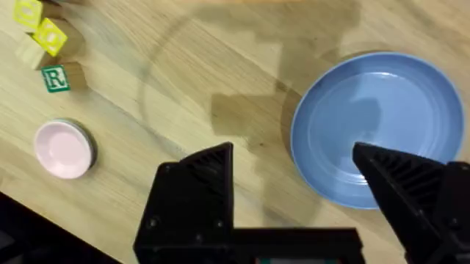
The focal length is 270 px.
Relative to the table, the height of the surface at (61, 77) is 3.3 centimeters.
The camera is 31.7 centimeters above the table.
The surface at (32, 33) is 3.1 centimeters above the table.
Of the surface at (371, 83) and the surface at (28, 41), the surface at (28, 41) is higher.
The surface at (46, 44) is 3.4 centimeters above the table.
